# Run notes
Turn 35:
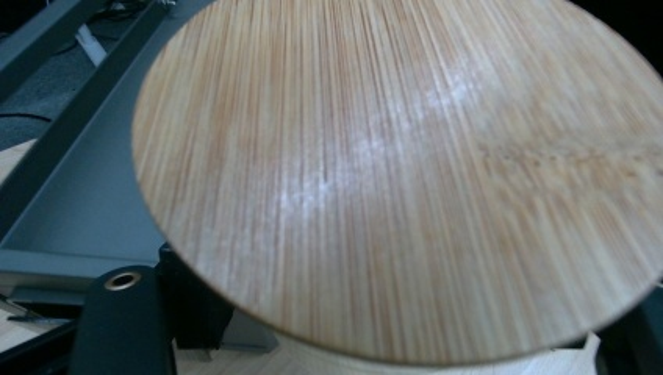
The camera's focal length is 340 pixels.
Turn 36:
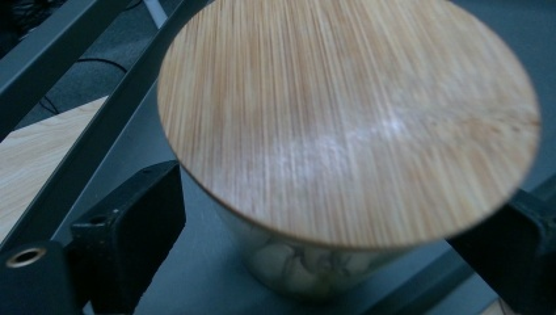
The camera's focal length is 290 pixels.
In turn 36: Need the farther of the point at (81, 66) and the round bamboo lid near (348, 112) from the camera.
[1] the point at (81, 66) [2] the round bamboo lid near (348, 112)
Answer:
1
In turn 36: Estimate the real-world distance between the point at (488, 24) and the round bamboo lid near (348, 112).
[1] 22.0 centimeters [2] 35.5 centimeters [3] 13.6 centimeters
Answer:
1
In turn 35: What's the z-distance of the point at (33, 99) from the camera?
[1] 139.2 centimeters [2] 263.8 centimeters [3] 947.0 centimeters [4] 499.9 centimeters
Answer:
1
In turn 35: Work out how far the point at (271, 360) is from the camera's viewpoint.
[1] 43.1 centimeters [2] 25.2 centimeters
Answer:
2
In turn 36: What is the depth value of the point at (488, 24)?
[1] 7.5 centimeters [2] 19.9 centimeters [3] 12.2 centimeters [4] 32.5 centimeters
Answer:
2
